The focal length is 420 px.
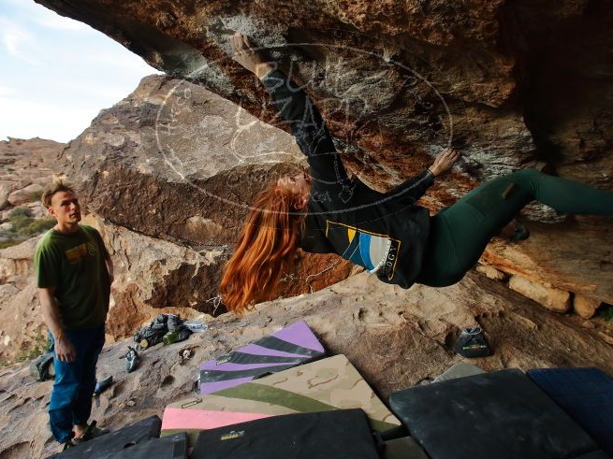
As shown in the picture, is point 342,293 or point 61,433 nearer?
point 61,433

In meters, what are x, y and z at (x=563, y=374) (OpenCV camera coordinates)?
(1.52, 0.86, 2.52)

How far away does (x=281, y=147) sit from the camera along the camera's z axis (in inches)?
195

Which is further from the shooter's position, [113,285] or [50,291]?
[113,285]

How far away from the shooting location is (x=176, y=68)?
2968 mm

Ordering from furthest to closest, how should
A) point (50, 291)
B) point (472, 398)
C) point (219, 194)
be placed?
point (219, 194), point (50, 291), point (472, 398)

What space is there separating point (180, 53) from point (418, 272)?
6.81ft

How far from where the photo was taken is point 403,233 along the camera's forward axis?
2.17 meters

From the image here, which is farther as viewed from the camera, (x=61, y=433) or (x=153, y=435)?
(x=61, y=433)

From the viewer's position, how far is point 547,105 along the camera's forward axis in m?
2.20

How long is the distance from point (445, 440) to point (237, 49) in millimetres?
2239

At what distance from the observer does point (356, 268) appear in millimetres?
5363

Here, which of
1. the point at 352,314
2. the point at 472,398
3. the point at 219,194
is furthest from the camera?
the point at 219,194

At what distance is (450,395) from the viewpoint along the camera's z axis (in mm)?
2138

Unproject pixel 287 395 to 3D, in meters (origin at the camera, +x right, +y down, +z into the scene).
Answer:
(-0.11, 0.99, 2.53)

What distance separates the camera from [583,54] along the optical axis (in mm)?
1831

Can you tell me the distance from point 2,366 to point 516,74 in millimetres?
7297

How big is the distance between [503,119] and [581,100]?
1.16 ft

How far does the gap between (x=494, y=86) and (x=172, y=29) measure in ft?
5.91

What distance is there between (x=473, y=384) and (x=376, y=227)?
0.96 meters

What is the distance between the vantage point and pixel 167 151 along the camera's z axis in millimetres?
5850

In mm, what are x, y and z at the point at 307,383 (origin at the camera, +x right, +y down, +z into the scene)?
(6, 971, 2665)

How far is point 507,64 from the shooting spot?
1.80 metres
